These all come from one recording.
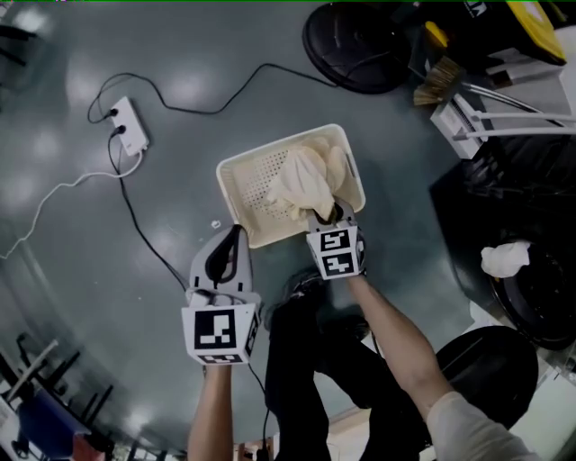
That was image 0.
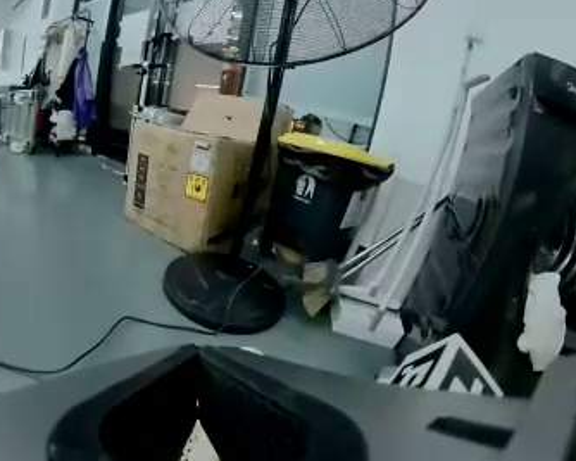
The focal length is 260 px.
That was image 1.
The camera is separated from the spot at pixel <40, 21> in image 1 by 1866 millimeters.
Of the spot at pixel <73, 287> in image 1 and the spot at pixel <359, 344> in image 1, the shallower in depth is the spot at pixel <73, 287> in image 1.
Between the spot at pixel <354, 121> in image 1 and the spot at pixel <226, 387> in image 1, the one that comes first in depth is the spot at pixel <226, 387> in image 1.
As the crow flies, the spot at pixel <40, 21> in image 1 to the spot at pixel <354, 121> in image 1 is 4345 millimeters.
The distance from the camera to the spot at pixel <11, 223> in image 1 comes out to 678 millimeters.
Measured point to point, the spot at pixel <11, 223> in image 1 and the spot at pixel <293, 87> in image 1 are 1784 millimeters apart.
